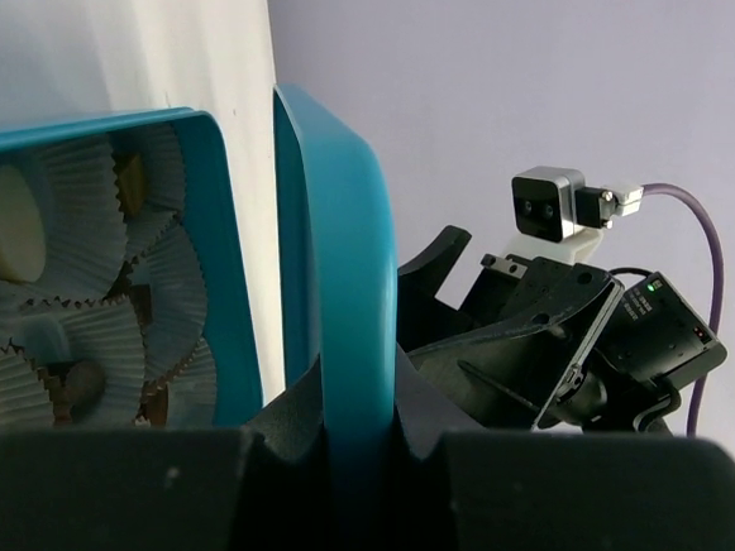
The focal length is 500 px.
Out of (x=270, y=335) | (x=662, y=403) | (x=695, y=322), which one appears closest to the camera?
(x=695, y=322)

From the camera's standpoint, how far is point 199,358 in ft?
0.944

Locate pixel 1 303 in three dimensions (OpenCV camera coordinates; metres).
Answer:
(-0.109, 0.008, 0.147)

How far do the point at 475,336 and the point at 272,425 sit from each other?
0.174 meters

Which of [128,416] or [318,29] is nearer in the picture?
[128,416]

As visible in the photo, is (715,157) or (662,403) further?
(715,157)

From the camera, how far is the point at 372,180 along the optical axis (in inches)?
3.22

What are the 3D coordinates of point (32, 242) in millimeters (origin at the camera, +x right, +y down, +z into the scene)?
(-119, -12, 175)

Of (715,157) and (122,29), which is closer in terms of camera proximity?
(122,29)

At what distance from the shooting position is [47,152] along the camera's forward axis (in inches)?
7.23

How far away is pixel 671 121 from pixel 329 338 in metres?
0.681

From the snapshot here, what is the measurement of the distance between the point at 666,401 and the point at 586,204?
14.7 centimetres

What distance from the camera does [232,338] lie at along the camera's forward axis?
28.9cm

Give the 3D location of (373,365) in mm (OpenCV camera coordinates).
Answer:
(1, 14, 77)

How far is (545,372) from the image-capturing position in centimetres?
25.1

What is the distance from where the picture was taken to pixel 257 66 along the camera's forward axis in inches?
18.91

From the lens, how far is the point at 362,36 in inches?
23.68

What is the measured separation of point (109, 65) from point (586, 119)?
1.809 feet

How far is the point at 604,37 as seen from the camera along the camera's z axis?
0.576m

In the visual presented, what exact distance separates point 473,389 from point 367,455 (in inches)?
6.92

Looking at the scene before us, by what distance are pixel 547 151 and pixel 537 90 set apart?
0.077m

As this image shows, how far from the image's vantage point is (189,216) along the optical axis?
0.262 m

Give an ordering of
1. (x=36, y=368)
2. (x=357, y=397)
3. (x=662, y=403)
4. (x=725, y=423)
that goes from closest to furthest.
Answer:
(x=357, y=397)
(x=36, y=368)
(x=662, y=403)
(x=725, y=423)
